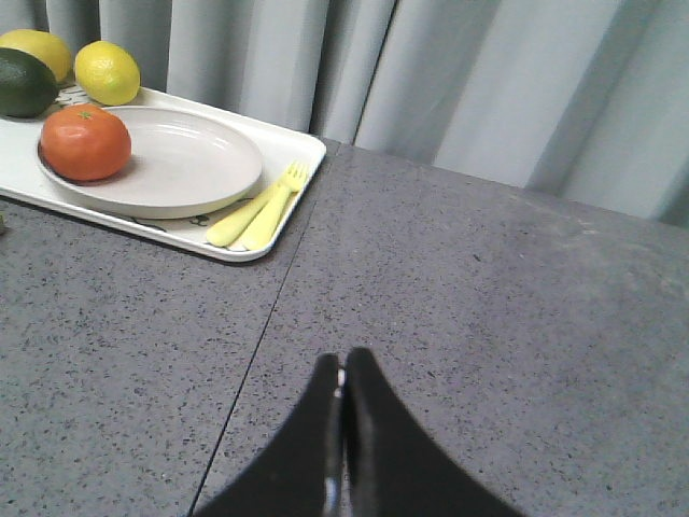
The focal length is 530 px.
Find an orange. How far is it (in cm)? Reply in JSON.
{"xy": [84, 140], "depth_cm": 43.9}
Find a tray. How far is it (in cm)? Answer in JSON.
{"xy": [283, 145], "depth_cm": 61.8}
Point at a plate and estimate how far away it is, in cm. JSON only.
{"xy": [192, 166], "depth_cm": 53.6}
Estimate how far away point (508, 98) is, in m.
0.628
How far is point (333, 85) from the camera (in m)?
0.651
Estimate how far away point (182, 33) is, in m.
0.632
